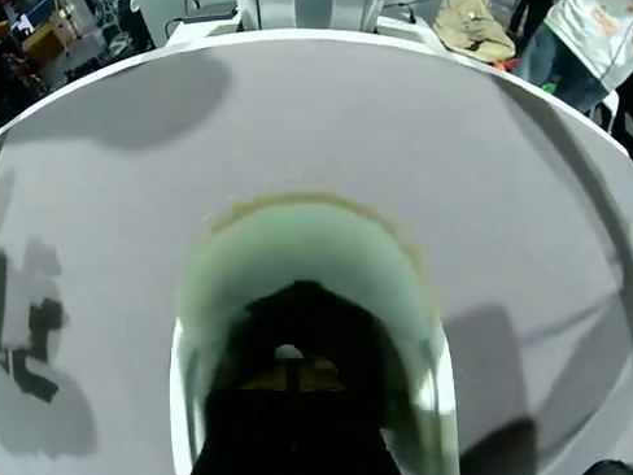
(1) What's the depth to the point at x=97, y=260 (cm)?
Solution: It's 14.5 centimeters away.
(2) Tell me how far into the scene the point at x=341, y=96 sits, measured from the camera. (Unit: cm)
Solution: Around 20.3 centimeters.
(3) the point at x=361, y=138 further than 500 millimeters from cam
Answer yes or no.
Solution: no
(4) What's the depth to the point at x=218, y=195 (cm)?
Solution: Depth: 16.6 centimeters.
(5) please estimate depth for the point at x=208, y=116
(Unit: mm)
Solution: I'd estimate 189 millimeters.
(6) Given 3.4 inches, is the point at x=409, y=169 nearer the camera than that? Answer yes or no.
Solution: no
